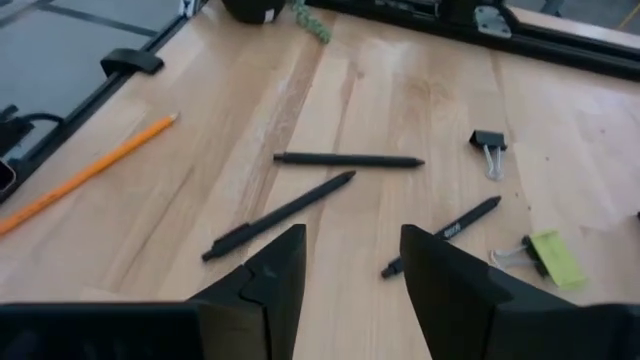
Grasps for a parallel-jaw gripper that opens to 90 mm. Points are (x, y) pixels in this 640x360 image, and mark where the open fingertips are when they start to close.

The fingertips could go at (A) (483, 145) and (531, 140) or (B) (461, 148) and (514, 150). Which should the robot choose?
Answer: B

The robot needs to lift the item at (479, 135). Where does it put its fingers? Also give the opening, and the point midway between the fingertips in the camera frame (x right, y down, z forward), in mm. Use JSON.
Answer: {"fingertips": [[459, 146], [511, 143]], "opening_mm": 66, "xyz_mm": [176, -40, 345]}

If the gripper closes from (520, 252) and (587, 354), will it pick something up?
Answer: No

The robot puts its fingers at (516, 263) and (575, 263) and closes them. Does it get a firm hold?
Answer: Yes

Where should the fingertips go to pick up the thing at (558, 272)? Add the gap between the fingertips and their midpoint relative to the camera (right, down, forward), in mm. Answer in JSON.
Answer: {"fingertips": [[513, 269], [577, 257]], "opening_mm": 65, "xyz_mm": [183, 66, 261]}

